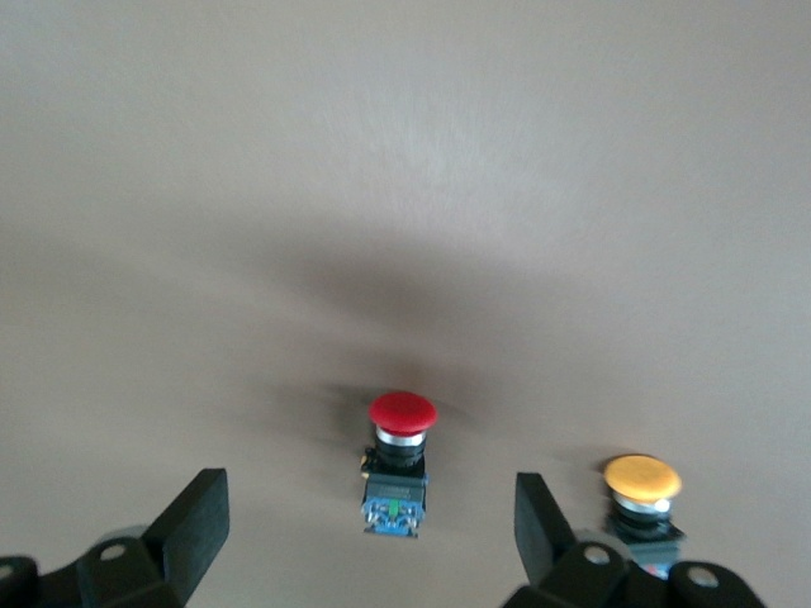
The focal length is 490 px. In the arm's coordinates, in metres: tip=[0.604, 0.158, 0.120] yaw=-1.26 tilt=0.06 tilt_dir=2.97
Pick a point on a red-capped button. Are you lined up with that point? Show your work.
Red-capped button: at (403, 414)
Spot straight below the gripper: (394, 370)
Gap right in the image: about 0.006 m
Gap up in the image: about -0.020 m
Image right, in the arm's axes = (cos(yaw), sin(yaw)) = (cos(-1.26), sin(-1.26)) = (0.306, -0.952)
Image up, in the arm's axes = (-sin(yaw), cos(yaw)) = (0.952, 0.306)
Move = gap right * image right + gap up * image up = 0.006 * (0.306, -0.952) + (-0.020) * (0.952, 0.306) = (-0.017, -0.012) m
New position = tip + move = (0.604, 0.158) + (-0.017, -0.012) = (0.587, 0.146) m
Distance to move = sqrt((-0.017)^2 + (-0.012)^2) = 0.021 m
Lined up (within 0.02 m)? 0.021 >= 0.02, so no
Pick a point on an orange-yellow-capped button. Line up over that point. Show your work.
Orange-yellow-capped button: at (646, 480)
Spot straight below the gripper: (394, 370)
Gap right in the image: about 0.145 m
Gap up in the image: about -0.060 m
Image right, in the arm's axes = (cos(yaw), sin(yaw)) = (cos(-1.26), sin(-1.26)) = (0.306, -0.952)
Image up, in the arm's axes = (-sin(yaw), cos(yaw)) = (0.952, 0.306)
Move = gap right * image right + gap up * image up = 0.145 * (0.306, -0.952) + (-0.060) * (0.952, 0.306) = (-0.013, -0.156) m
New position = tip + move = (0.604, 0.158) + (-0.013, -0.156) = (0.591, 0.002) m
Distance to move = sqrt((-0.013)^2 + (-0.156)^2) = 0.157 m
Lined up before moving (within 0.02 m)? 0.157 >= 0.02, so no
